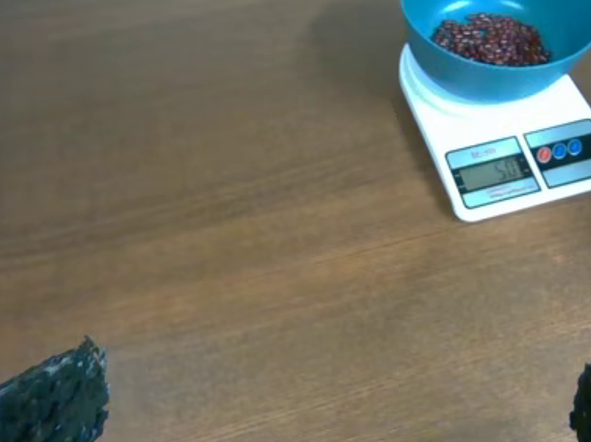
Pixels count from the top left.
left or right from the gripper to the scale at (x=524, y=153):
right
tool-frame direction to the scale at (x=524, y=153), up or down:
down
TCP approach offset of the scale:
34 cm
